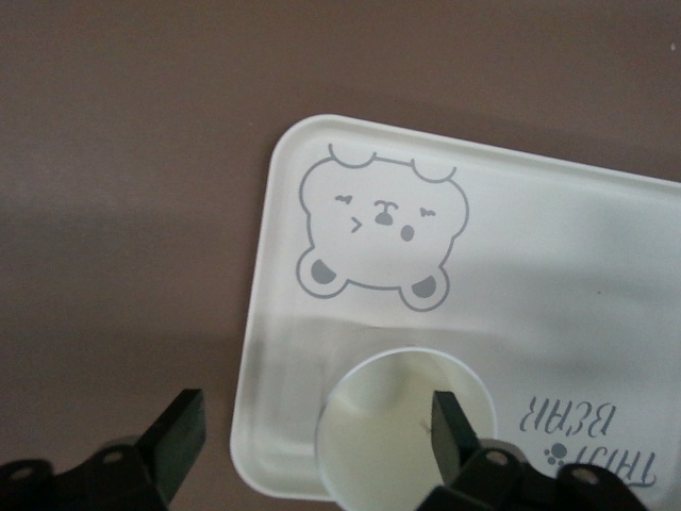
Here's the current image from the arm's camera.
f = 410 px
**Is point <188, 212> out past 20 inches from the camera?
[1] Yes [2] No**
2

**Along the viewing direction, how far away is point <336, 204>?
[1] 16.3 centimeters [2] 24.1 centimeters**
2

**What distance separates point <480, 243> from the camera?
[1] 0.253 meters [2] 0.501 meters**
1

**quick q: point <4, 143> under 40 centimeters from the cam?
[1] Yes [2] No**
1

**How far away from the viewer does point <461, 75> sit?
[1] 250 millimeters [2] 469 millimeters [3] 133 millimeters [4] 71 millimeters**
1

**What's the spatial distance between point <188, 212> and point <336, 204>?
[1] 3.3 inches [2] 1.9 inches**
1

